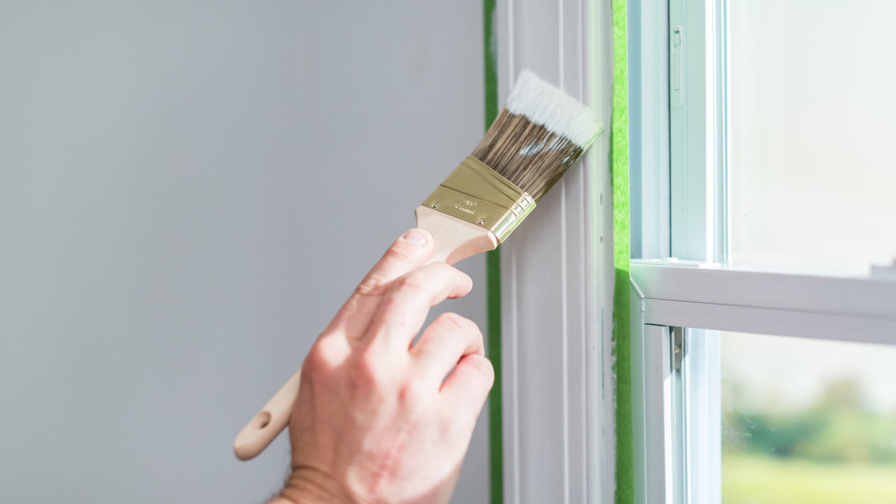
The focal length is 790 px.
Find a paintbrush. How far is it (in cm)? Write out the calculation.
Location: (479, 202)
Edges: (236, 455), (575, 100)
Size in pixels = sqrt((575 - 236)^2 + (455 - 100)^2) = 491 px
True size ≈ 26.4 cm
Depth = focal length * true size / size in pixels = 790 * 26.4 / 491 = 42.5 cm
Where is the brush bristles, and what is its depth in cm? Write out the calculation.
Location: (537, 136)
Edges: (501, 175), (573, 99)
Size in pixels = sqrt((573 - 501)^2 + (175 - 99)^2) = 105 px
True size ≈ 5.7 cm
Depth = focal length * true size / size in pixels = 790 * 5.7 / 105 = 42.9 cm
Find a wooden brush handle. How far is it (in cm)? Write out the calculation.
Location: (285, 399)
Edges: (236, 453), (470, 223)
Size in pixels = sqrt((470 - 236)^2 + (453 - 223)^2) = 328 px
True size ≈ 17.1 cm
Depth = focal length * true size / size in pixels = 790 * 17.1 / 328 = 41.2 cm
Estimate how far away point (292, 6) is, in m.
0.59
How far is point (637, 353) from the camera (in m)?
0.46
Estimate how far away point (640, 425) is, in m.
0.46
